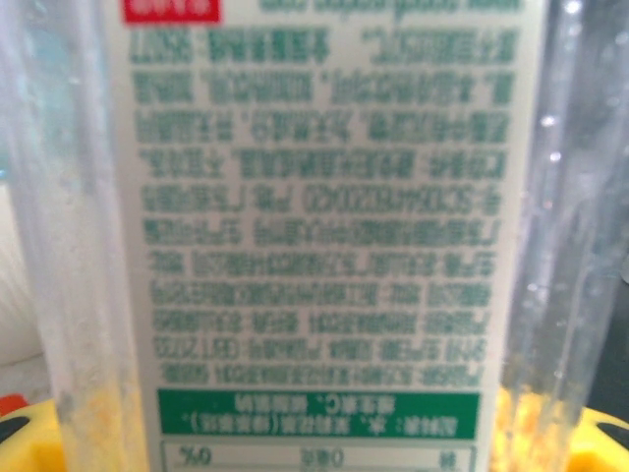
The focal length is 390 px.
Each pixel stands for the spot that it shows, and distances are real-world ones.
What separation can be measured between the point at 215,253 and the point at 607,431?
2.65 inches

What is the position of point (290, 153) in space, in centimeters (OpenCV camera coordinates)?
(-0.2, -1.1, 4.8)

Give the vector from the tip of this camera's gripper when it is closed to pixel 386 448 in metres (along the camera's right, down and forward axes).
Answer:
(0.011, -0.004, -0.039)

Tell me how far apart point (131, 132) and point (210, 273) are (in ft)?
0.067

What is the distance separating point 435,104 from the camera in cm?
4.7

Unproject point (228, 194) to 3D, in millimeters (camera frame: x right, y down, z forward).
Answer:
(-10, -6, 49)

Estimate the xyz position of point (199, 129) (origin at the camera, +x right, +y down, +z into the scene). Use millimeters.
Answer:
(-13, -14, 48)

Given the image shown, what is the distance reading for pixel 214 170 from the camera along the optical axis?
0.048 meters

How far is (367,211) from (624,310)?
1.695ft

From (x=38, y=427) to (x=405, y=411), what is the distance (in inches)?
2.25

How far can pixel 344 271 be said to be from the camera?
0.051 m

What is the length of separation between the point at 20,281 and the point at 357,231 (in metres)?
0.449

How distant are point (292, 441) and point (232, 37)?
0.176 feet

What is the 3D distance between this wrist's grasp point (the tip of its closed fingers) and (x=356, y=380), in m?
0.043

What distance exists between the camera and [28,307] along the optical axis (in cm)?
40.9

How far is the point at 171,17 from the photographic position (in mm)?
45

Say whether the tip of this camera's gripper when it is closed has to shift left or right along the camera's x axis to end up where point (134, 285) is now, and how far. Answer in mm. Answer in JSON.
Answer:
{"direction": "left", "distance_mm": 24}

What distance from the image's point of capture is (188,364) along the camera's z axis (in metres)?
0.053

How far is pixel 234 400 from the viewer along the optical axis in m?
0.054

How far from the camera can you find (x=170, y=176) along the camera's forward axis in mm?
49

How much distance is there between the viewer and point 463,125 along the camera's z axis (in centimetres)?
4.7
